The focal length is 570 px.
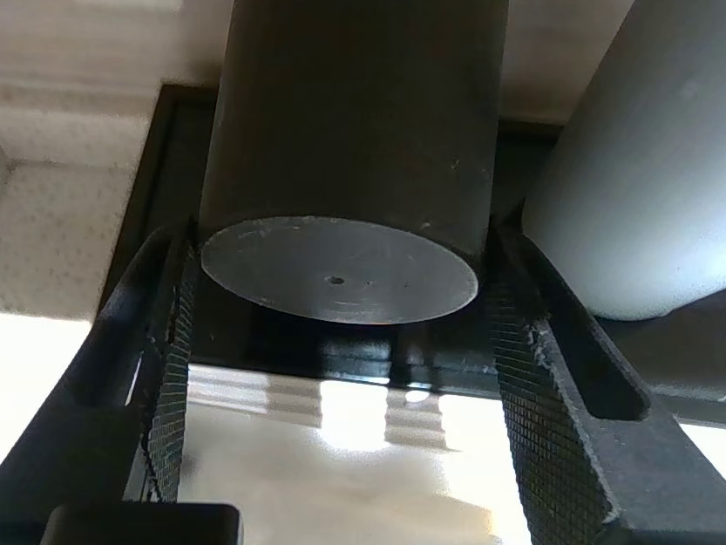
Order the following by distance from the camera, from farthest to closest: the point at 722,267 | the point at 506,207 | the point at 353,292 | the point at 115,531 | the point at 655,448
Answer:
the point at 506,207 > the point at 722,267 > the point at 353,292 > the point at 655,448 > the point at 115,531

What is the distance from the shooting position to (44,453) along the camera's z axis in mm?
68

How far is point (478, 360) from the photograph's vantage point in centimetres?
18.3

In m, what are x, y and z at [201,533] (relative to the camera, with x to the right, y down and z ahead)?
(-0.017, 0.028, 0.059)

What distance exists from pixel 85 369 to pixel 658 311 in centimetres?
17.0

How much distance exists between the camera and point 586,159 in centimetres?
15.5

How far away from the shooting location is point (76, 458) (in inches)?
2.67

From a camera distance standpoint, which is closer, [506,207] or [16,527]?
[16,527]

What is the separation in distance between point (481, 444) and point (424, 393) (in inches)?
0.84

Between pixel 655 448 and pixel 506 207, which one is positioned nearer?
pixel 655 448

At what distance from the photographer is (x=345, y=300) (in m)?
0.128

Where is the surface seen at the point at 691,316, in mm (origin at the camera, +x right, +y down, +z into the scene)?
(105, 14, 195)

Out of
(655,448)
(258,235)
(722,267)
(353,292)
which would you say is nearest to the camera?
(655,448)

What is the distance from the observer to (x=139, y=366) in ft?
0.272

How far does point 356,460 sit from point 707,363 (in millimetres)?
113

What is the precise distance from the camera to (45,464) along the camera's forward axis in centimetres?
6.7

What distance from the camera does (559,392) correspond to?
0.285 feet

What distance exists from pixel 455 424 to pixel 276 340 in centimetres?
6.0

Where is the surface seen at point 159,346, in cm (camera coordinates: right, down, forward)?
(-3.3, 1.2, 8.7)

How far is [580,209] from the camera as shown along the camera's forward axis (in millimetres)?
165

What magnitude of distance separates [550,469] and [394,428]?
0.084m

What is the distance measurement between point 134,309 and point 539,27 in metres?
0.168

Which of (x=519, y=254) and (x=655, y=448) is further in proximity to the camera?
(x=519, y=254)
